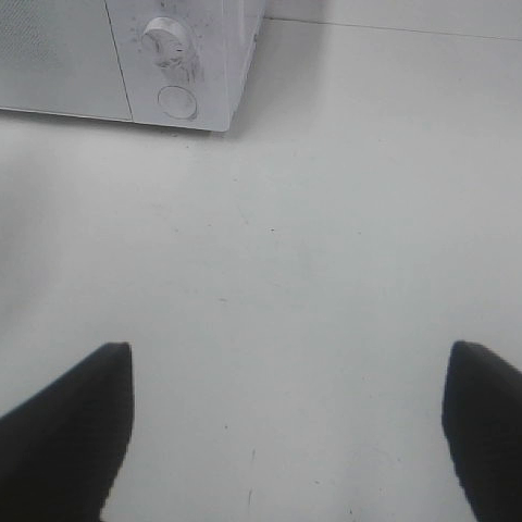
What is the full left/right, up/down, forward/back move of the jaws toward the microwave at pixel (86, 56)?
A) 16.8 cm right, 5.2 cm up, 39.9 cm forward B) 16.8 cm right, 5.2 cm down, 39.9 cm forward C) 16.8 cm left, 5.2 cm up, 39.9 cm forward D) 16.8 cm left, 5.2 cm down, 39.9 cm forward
C)
